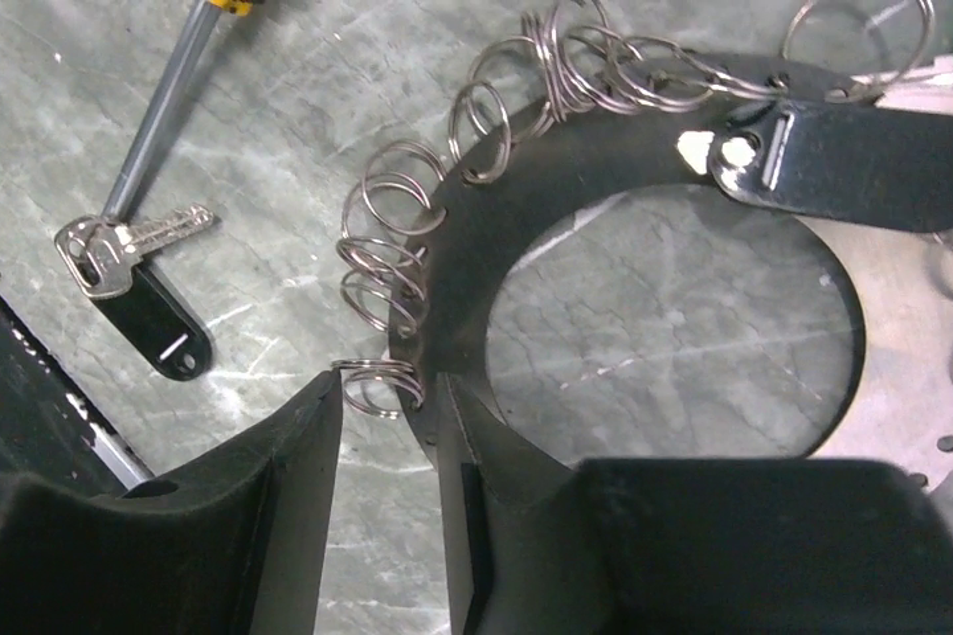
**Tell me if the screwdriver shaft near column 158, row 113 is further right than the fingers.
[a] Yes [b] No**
[b] No

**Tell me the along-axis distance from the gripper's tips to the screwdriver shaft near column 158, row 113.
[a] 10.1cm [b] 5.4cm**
[b] 5.4cm

